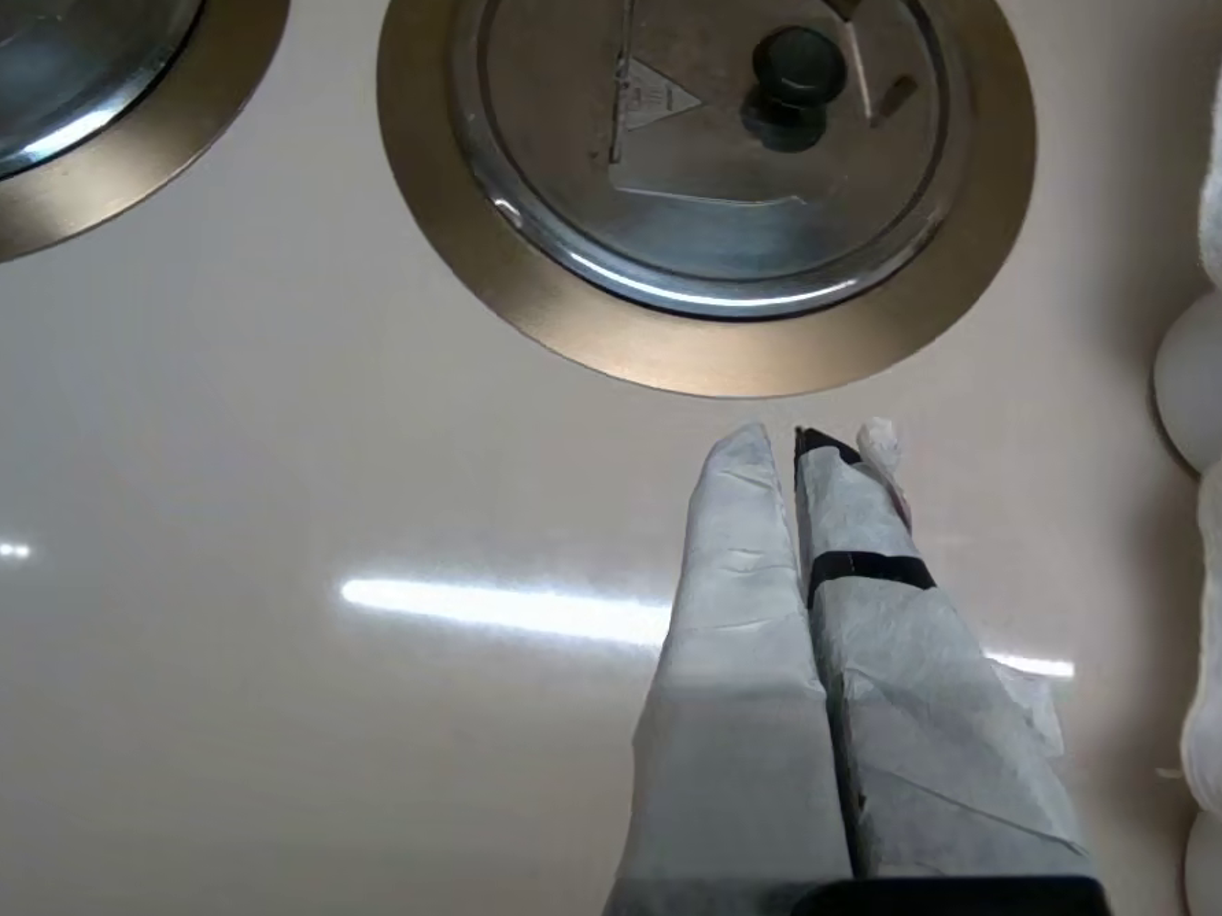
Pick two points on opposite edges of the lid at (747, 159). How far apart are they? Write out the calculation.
Actual size ≈ 23.6 cm
Endpoints: (469, 159), (963, 159)
Apparent size = 963 - 469 = 494 px
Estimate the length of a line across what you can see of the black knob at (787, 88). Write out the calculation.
Actual size ≈ 3.6 cm
Endpoints: (758, 83), (835, 97)
Apparent size = sqrt((835 - 758)^2 + (97 - 83)^2) = 78 px
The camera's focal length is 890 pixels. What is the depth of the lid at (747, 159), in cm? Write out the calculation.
Distance from the camera = focal length * actual size / apparent size = 890 * 23.6 / 494 = 42.5 cm
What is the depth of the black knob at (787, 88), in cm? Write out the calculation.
Distance from the camera = focal length * actual size / apparent size = 890 * 3.6 / 78 = 41.1 cm
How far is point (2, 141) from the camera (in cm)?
36.7
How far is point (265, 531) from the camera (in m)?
0.35
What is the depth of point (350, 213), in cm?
39.3
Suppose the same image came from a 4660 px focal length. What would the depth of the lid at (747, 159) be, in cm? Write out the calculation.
Distance from the camera = focal length * actual size / apparent size = 4660 * 23.6 / 494 = 222.6 cm
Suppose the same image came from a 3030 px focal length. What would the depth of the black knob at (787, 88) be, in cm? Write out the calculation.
Distance from the camera = focal length * actual size / apparent size = 3030 * 3.6 / 78 = 139.8 cm
